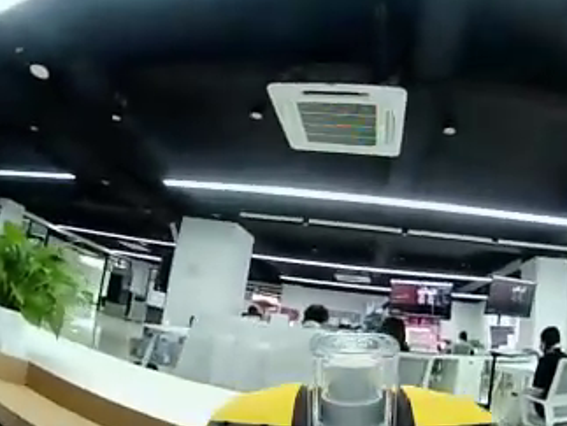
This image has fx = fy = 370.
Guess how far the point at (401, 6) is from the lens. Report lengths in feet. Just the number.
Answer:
5.9
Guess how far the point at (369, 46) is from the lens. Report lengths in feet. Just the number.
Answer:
7.0
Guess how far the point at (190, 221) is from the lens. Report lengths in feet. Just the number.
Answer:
17.6
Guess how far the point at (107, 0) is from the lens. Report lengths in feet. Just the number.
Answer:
6.7
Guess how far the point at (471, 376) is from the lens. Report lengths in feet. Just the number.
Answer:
13.3
